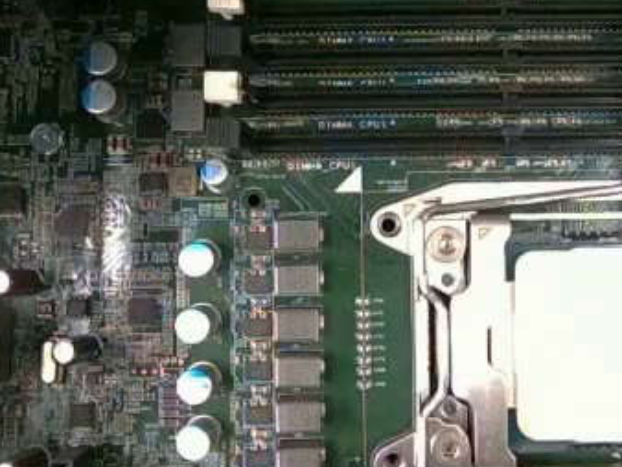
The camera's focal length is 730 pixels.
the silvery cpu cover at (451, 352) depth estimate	16.5 cm
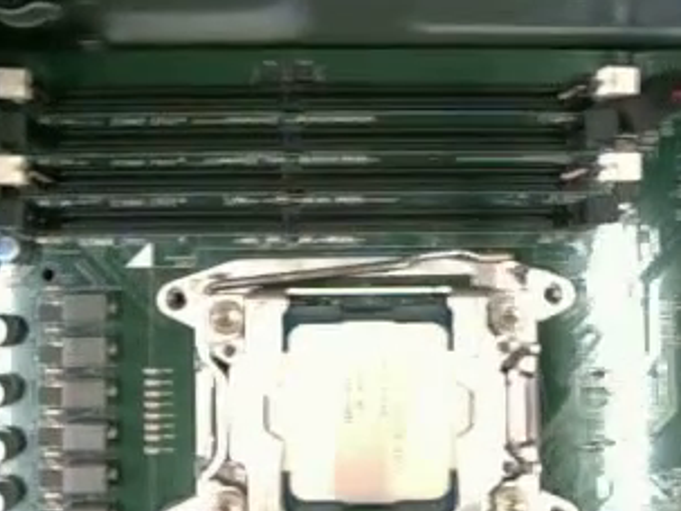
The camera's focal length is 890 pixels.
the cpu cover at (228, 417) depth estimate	21.4 cm
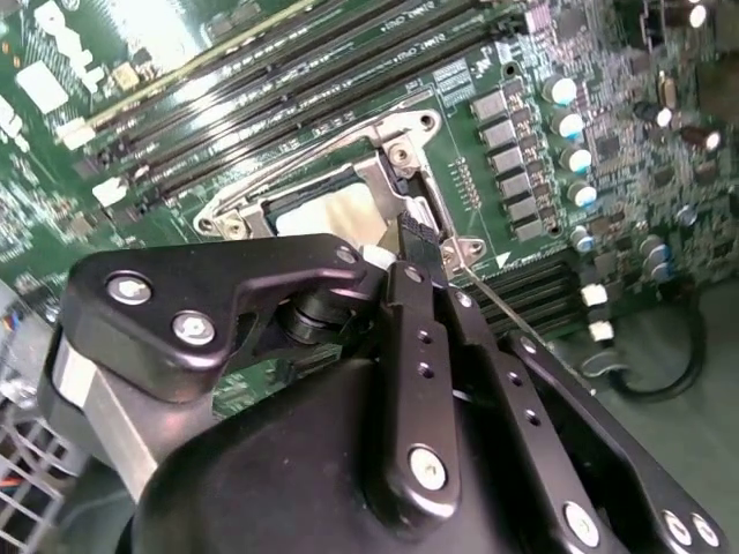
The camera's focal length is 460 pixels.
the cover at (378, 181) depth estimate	16.1 cm
